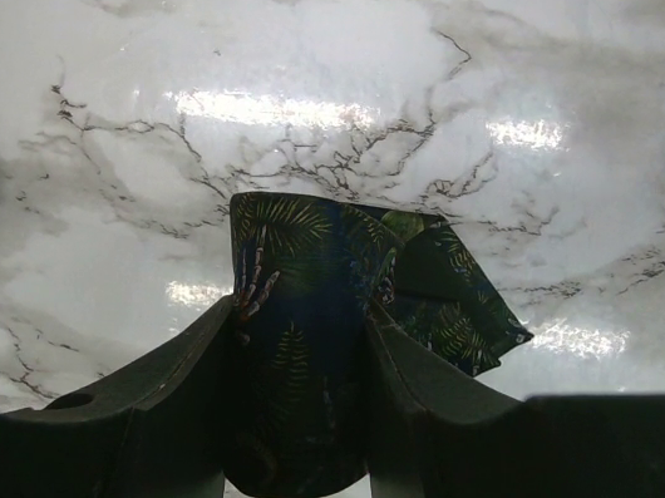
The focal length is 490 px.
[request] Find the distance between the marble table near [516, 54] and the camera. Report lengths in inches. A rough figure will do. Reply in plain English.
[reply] About 7 inches from the camera.
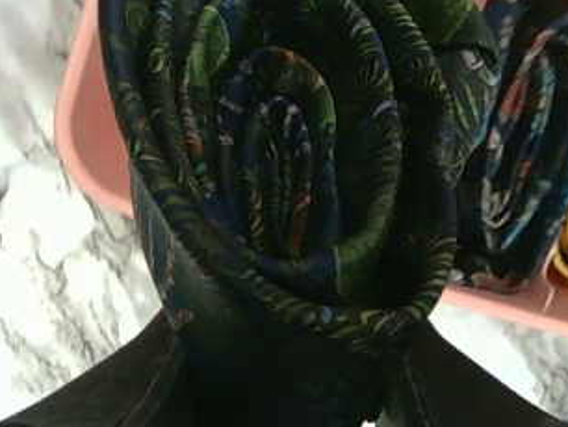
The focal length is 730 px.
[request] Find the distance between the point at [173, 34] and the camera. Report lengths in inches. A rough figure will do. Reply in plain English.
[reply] About 4 inches from the camera.
